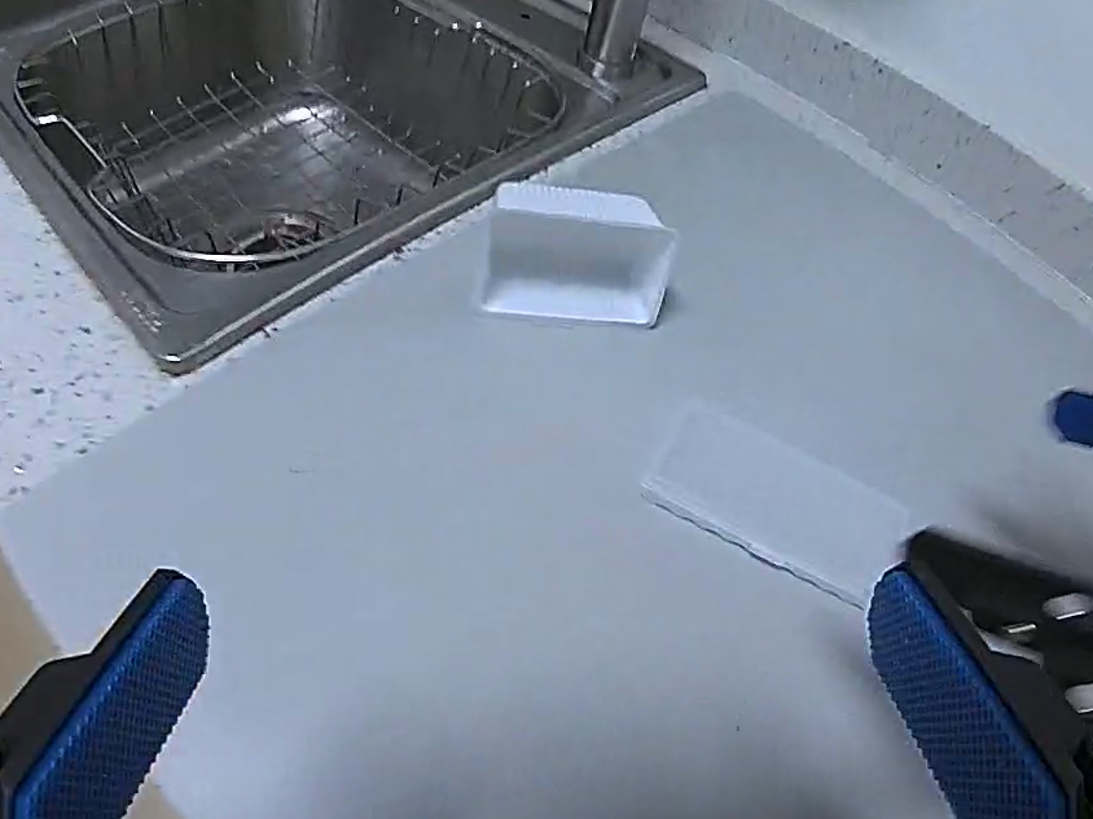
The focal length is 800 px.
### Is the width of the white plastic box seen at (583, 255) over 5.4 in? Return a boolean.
false

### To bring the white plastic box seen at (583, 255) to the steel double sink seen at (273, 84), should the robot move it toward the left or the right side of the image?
left

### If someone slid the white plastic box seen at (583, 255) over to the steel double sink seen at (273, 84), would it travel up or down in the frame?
up

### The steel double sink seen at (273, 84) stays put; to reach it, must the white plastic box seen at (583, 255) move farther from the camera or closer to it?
farther

